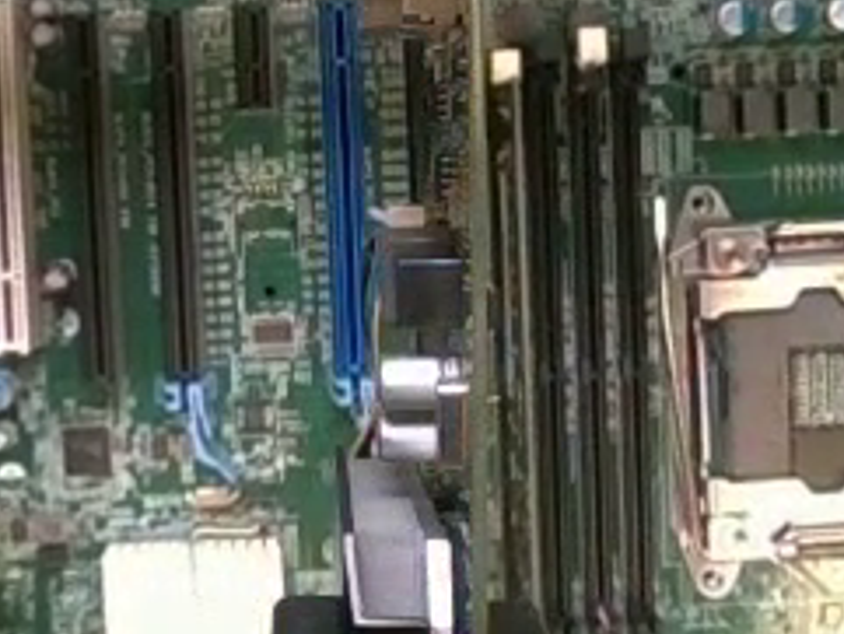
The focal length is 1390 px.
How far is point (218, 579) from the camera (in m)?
0.340
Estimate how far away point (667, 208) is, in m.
0.337
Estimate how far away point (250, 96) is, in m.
0.334
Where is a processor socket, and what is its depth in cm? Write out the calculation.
Location: (817, 334)
Opposite edges: (814, 222), (827, 551)
Size in the image = sqrt((827 - 814)**2 + (551 - 222)**2) = 329 px
Actual size ~ 8.1 cm
Distance = focal length * actual size / size in the image = 1390 * 8.1 / 329 = 34.2 cm
